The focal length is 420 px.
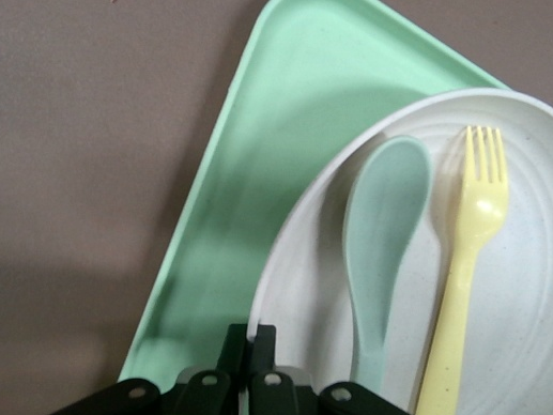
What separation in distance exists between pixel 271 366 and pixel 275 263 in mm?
35

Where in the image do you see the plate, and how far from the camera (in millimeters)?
[552,301], 205 millimeters

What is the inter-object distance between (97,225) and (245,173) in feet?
0.209

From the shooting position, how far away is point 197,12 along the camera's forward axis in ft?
0.542

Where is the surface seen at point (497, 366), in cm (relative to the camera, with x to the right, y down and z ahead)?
(11.1, 8.0, 20.6)

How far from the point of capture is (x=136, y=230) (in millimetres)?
171

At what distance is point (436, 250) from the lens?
19.1 centimetres

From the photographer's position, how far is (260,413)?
99mm

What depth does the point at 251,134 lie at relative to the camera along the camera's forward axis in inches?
7.03

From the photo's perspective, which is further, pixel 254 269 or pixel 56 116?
pixel 254 269

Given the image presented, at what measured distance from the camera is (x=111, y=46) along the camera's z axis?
157 millimetres

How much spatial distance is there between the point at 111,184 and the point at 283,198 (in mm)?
73

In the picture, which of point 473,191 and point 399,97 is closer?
point 473,191

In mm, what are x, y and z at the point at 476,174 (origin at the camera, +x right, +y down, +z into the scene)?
(86, -14, 178)

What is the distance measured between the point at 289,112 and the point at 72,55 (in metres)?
0.088

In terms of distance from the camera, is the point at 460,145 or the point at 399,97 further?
the point at 399,97

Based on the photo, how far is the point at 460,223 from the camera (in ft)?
0.598

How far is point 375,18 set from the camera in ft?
0.619
